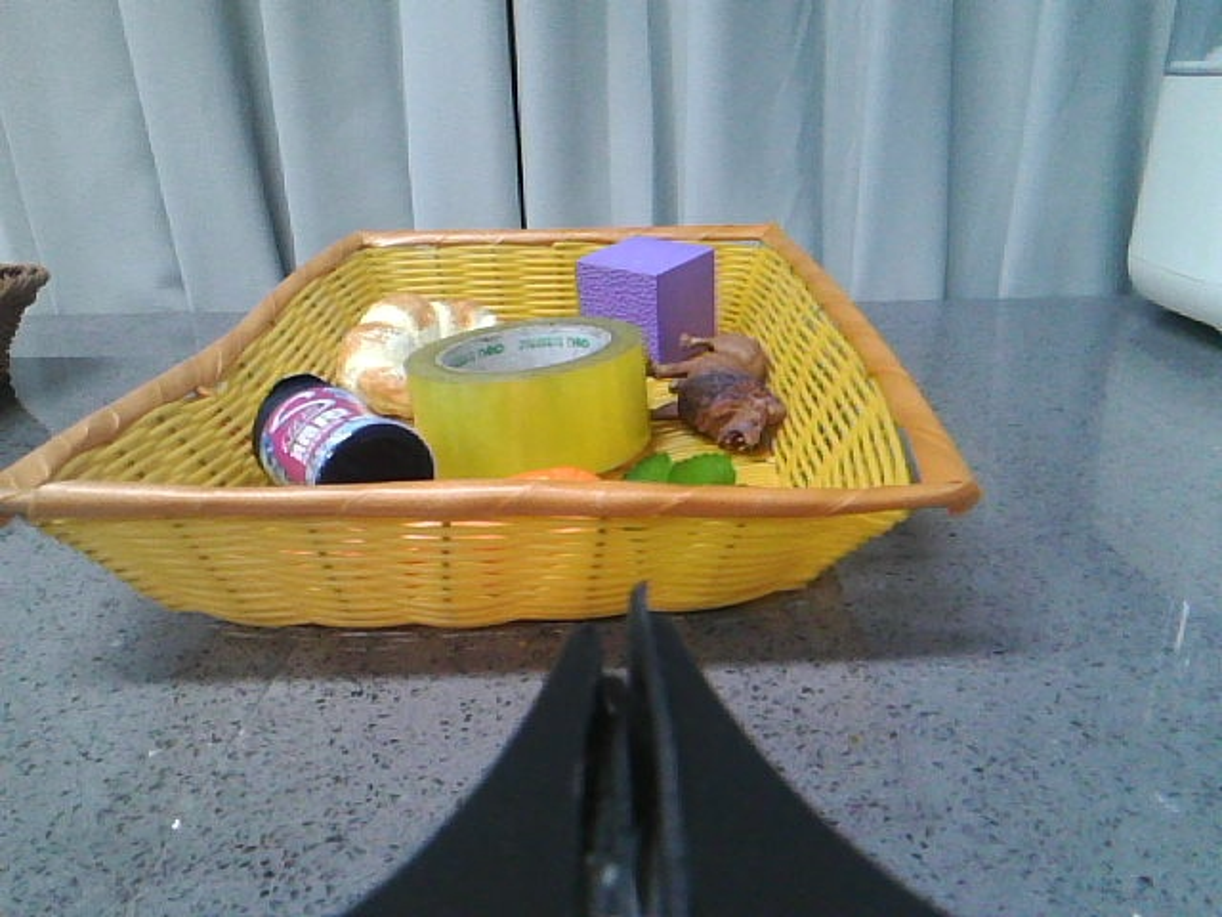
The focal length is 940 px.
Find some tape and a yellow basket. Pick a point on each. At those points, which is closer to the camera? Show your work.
Tape: pixel (541, 392), depth ≈ 39.0 cm
Yellow basket: pixel (163, 505), depth ≈ 26.1 cm
Depths: 26.1 < 39.0
Closer to the camera: yellow basket
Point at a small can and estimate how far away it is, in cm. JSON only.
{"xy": [316, 430], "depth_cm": 35.9}
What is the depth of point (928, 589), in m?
0.33
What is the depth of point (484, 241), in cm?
60.9
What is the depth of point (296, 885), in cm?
22.1
